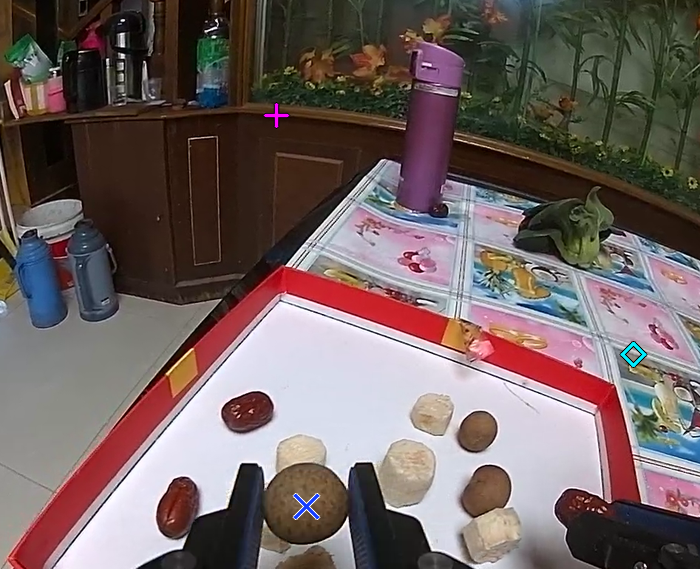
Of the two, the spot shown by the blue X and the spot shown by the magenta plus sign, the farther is the spot shown by the magenta plus sign.
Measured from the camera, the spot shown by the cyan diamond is 14in away.
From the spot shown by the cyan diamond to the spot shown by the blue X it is 15in.
